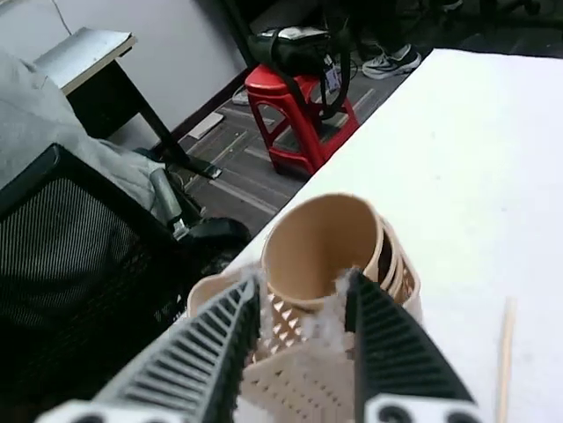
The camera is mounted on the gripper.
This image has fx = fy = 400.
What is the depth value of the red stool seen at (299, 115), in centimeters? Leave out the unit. 119.5
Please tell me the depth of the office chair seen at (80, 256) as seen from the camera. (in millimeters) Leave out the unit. 621
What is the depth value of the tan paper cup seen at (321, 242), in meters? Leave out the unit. 0.262
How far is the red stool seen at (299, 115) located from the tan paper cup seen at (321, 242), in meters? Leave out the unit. 0.979
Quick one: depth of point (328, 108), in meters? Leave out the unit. 1.240
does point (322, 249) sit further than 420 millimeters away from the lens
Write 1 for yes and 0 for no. 0
